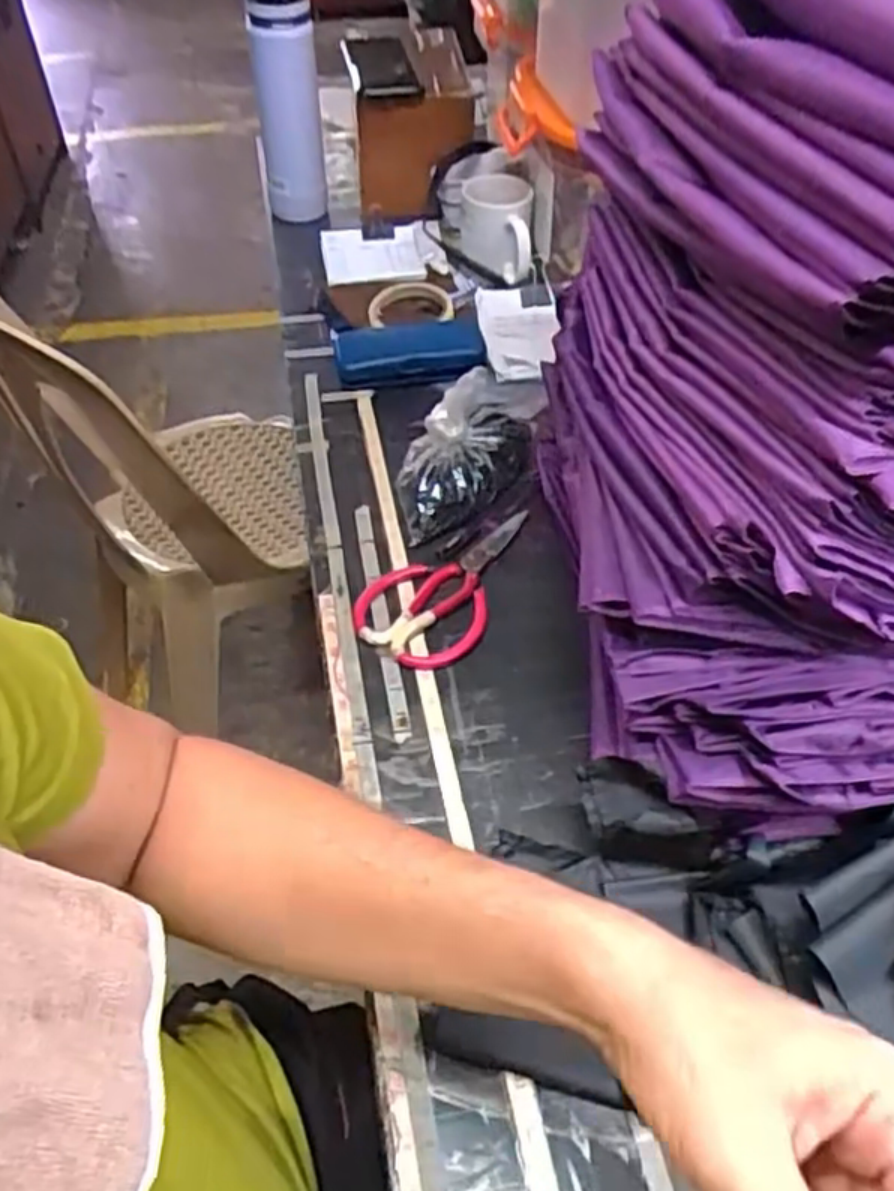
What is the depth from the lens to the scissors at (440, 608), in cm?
72.9
